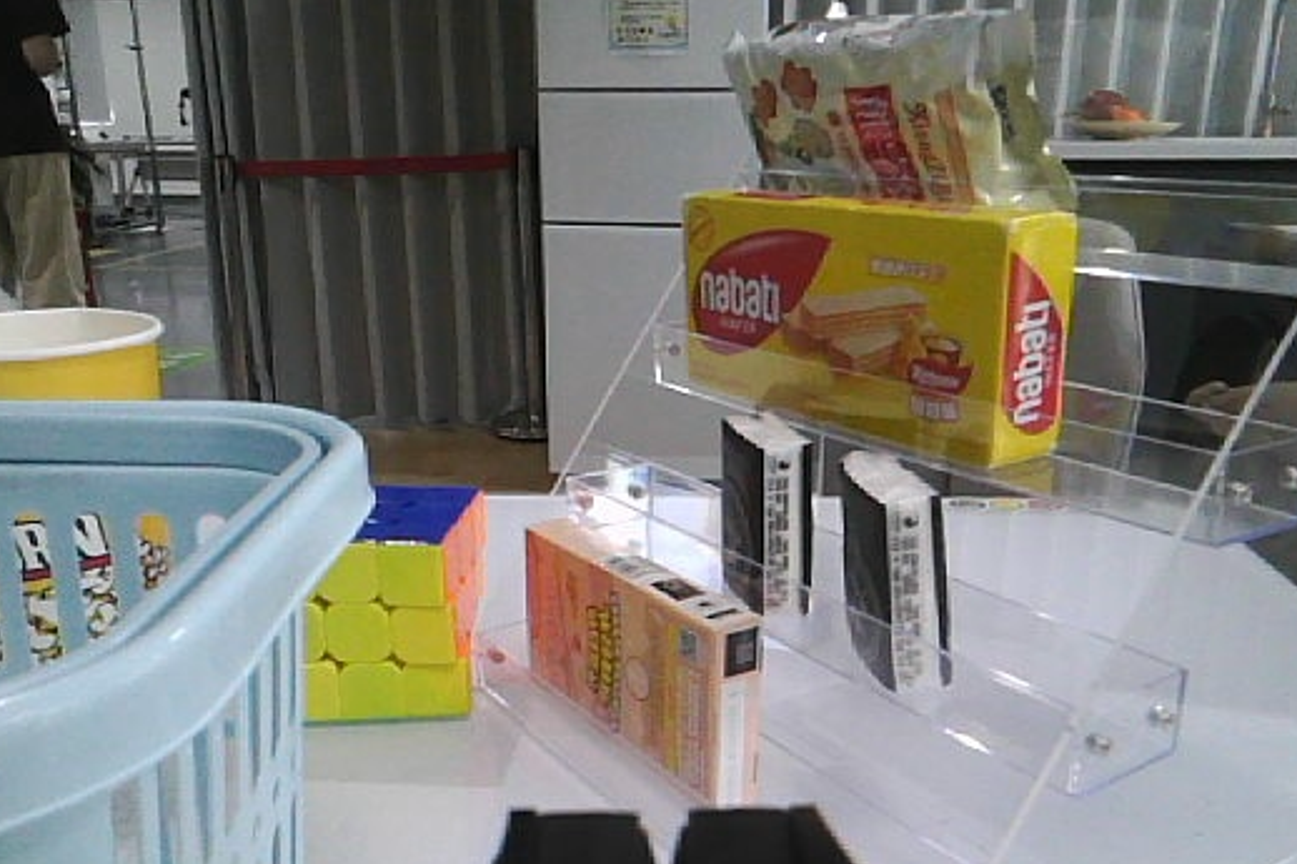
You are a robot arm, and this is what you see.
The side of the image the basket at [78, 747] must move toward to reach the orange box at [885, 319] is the right.
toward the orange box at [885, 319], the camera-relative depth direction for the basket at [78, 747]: farther
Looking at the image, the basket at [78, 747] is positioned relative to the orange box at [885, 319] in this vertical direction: down.
